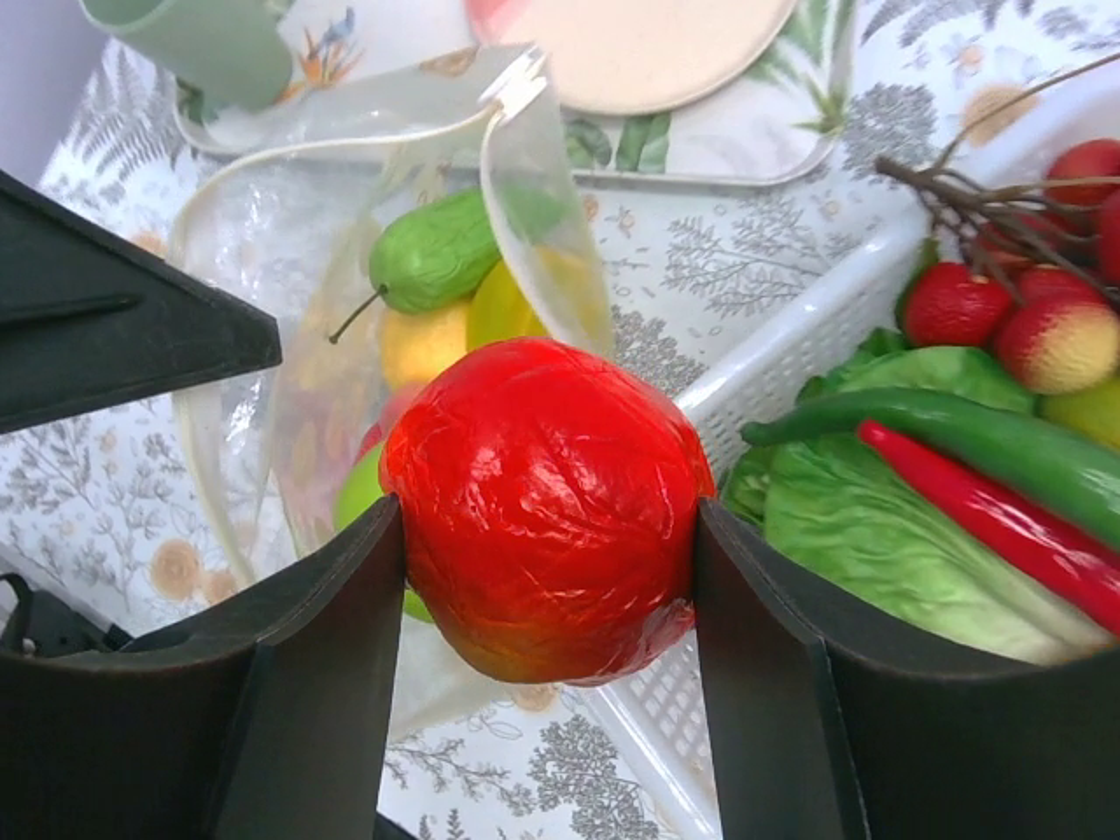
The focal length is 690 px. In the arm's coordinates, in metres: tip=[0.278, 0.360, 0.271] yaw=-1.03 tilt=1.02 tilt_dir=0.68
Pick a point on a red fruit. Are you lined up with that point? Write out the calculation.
Red fruit: at (550, 480)
Where the gripper would land if it went straight down: (554, 516)
Error right in the picture: about 0.006 m
Error up in the picture: about 0.007 m
Picture right, in the arm's axes = (cos(yaw), sin(yaw)) = (cos(-1.03), sin(-1.03)) = (0.515, -0.857)
Picture up, in the arm's axes = (-sin(yaw), cos(yaw)) = (0.857, 0.515)
Move = error right * picture right + error up * picture up = 0.006 * (0.515, -0.857) + 0.007 * (0.857, 0.515) = (0.009, -0.002) m
Goal = tip + move = (0.278, 0.360) + (0.009, -0.002) = (0.287, 0.358) m
Distance to move = sqrt(0.009^2 + (-0.002)^2) = 0.009 m
Lined up (within 0.02 m)? 0.009 < 0.02, so yes
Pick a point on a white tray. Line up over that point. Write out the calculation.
White tray: at (651, 709)
Where the gripper would land if it went straight down: (554, 516)
Error right in the picture: about 0.003 m
Error up in the picture: about -0.083 m
Picture right, in the arm's axes = (cos(yaw), sin(yaw)) = (cos(-1.03), sin(-1.03)) = (0.515, -0.857)
Picture up, in the arm's axes = (-sin(yaw), cos(yaw)) = (0.857, 0.515)
Move = error right * picture right + error up * picture up = 0.003 * (0.515, -0.857) + (-0.083) * (0.857, 0.515) = (-0.070, -0.045) m
Goal = tip + move = (0.278, 0.360) + (-0.070, -0.045) = (0.208, 0.315) m
Distance to move = sqrt((-0.070)^2 + (-0.045)^2) = 0.083 m
Lined up already (within 0.02 m)? 0.083 >= 0.02, so no
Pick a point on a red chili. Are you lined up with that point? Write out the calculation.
Red chili: at (1040, 543)
Where the gripper would land if it went straight down: (554, 516)
Error right in the picture: about 0.147 m
Error up in the picture: about -0.009 m
Picture right, in the arm's axes = (cos(yaw), sin(yaw)) = (cos(-1.03), sin(-1.03)) = (0.515, -0.857)
Picture up, in the arm's axes = (-sin(yaw), cos(yaw)) = (0.857, 0.515)
Move = error right * picture right + error up * picture up = 0.147 * (0.515, -0.857) + (-0.009) * (0.857, 0.515) = (0.068, -0.131) m
Goal = tip + move = (0.278, 0.360) + (0.068, -0.131) = (0.346, 0.229) m
Distance to move = sqrt(0.068^2 + (-0.131)^2) = 0.148 m
Lined up (within 0.02 m)? 0.148 >= 0.02, so no
